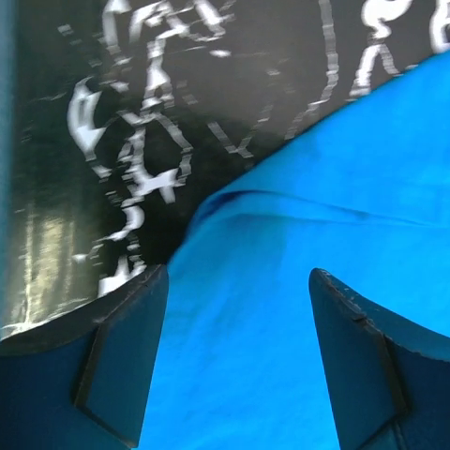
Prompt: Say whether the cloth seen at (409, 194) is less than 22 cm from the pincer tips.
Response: Yep.

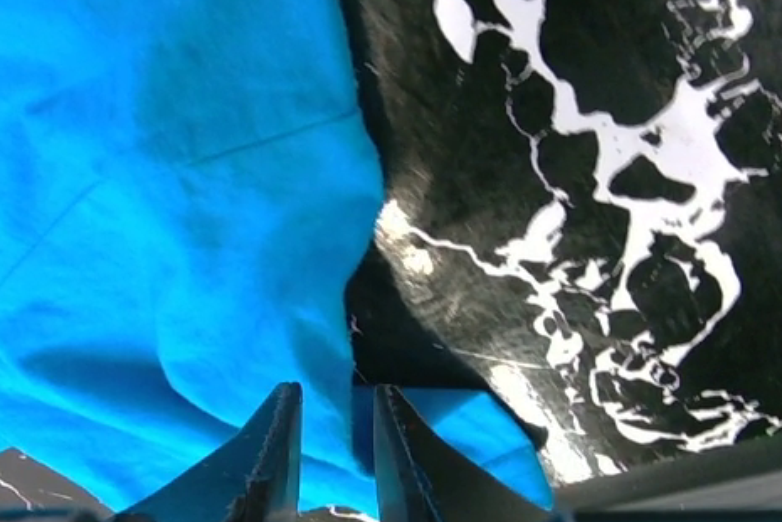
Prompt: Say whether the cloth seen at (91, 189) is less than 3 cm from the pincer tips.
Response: Nope.

